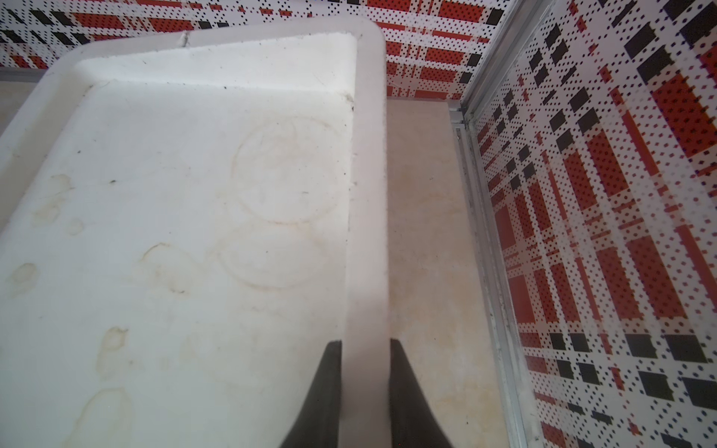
**What's the z-distance of the point at 520,416 from the camera?
(A) 19 cm
(B) 9 cm
(C) 36 cm
(D) 5 cm**
C

**Measure how far the point at 167,165 and the point at 258,252 are from each other.
(A) 4 cm
(B) 8 cm**
B

**please estimate depth for the point at 244,119
(A) 9 cm
(B) 15 cm**
B

**Could you estimate how far the point at 276,417 is from the camera?
(A) 10 cm
(B) 7 cm**
A

**From the camera's point of view, which is nearer: the point at 329,31 or the point at 108,330?
(A) the point at 329,31
(B) the point at 108,330**
B

